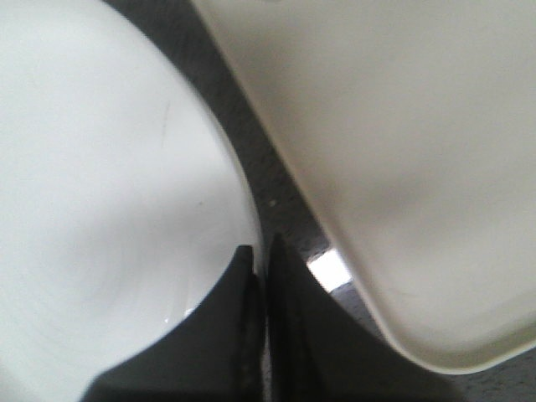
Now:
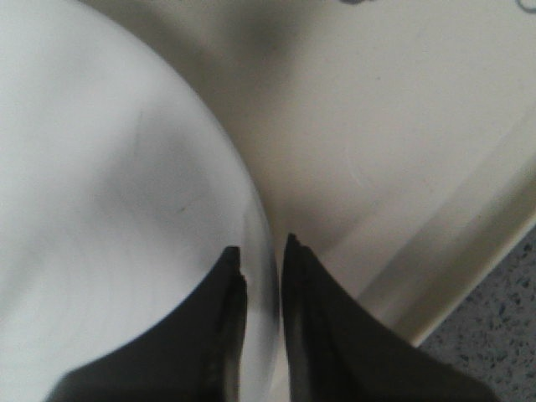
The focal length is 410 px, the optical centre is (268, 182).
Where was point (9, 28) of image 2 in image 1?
out of view
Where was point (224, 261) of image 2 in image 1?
on the gripper
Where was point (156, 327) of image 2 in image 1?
on the gripper
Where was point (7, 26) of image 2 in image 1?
out of view
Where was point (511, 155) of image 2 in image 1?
out of view
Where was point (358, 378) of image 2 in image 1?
on the gripper
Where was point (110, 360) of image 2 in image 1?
on the gripper
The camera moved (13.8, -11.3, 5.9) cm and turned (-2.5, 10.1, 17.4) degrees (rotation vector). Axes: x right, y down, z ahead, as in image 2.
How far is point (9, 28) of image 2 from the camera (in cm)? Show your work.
Same point in image 1: out of view, so can't triangulate
Estimated depth ≈ 12.6 cm
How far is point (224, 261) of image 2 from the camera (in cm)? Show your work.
Same point in image 1: it moves with the camera, so can't triangulate
Estimated depth ≈ 11.2 cm
